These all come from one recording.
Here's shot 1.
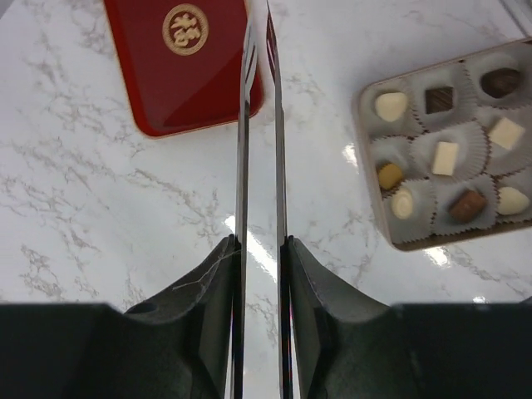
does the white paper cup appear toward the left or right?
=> right
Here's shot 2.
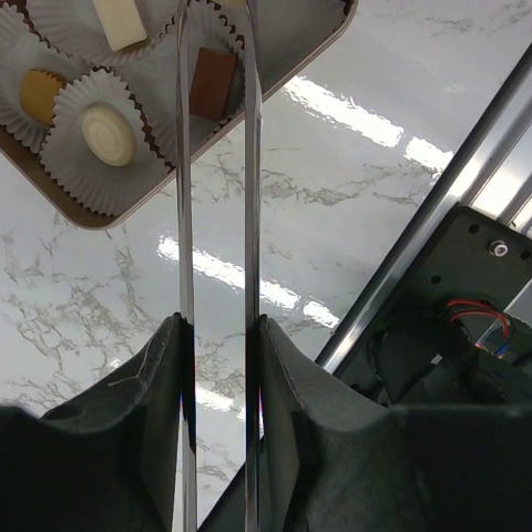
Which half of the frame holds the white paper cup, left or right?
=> left
